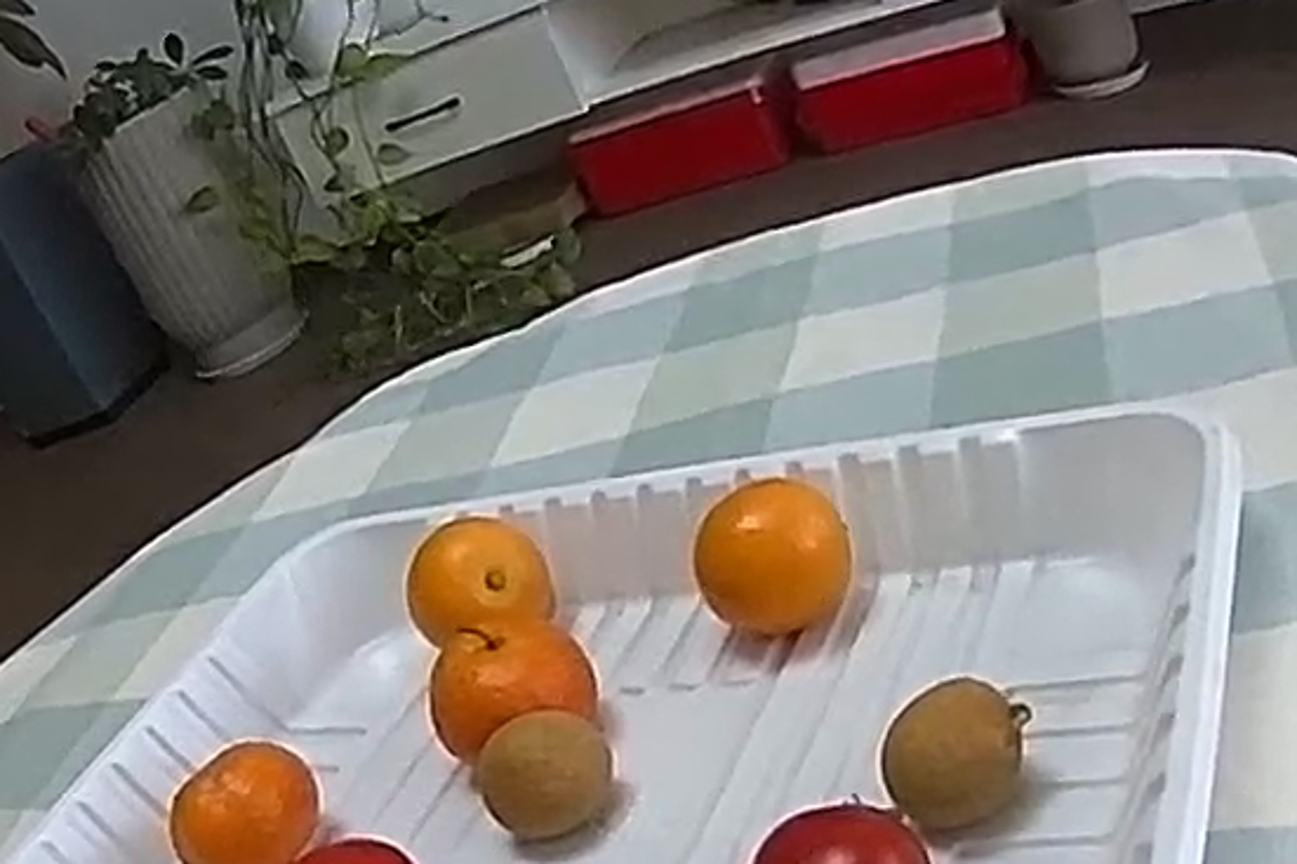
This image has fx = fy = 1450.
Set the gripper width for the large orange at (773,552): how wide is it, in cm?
I'd say 3.6 cm.
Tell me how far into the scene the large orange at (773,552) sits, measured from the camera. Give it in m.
0.326 m.
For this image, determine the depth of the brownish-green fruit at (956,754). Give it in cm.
Roughly 25.2 cm.
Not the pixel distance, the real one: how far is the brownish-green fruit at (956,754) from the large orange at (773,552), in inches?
Around 3.5 in.
